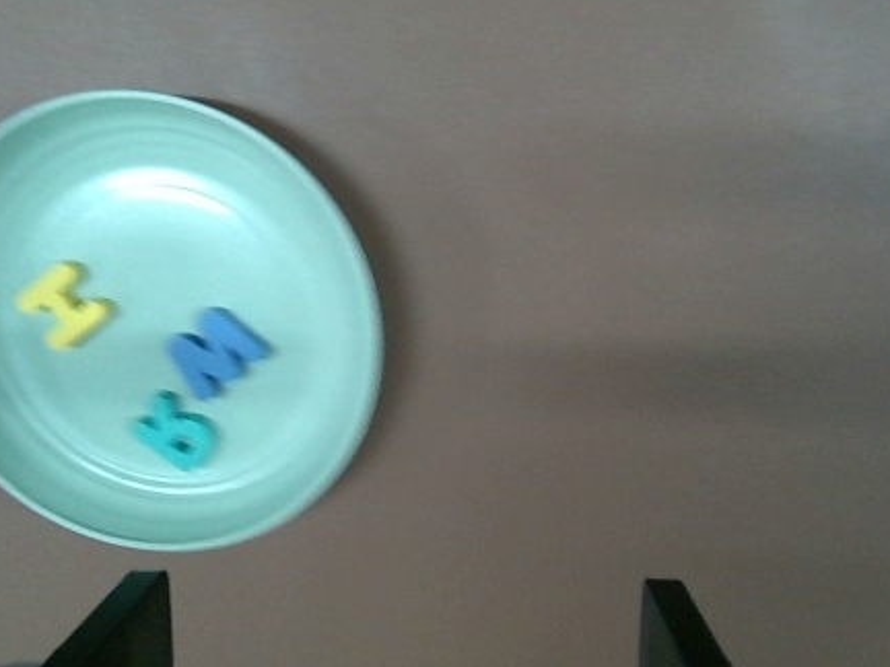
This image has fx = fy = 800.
Which horizontal and vertical shift centers the end effector on the green plate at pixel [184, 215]?
10.7 cm left, 8.9 cm up

How far does the camera sit from the green plate?
34.1 cm

